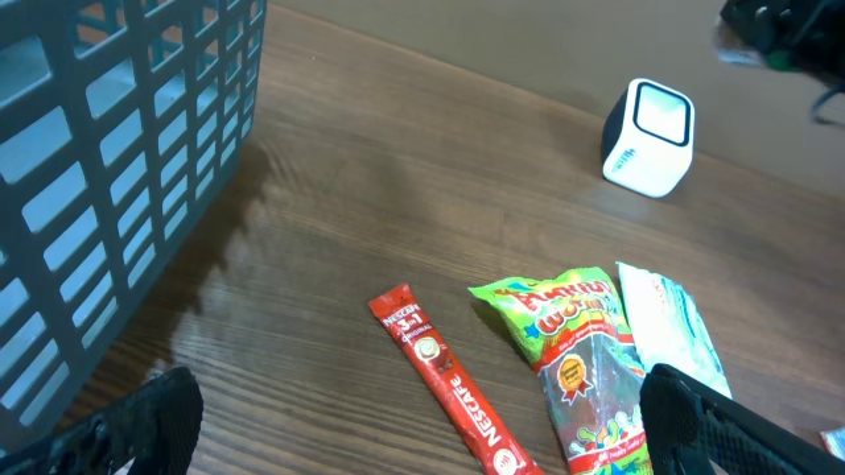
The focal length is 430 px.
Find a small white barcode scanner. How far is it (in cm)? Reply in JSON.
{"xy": [651, 139], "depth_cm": 48.6}
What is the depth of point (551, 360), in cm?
30.5
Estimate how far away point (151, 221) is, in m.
0.222
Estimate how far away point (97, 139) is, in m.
0.154
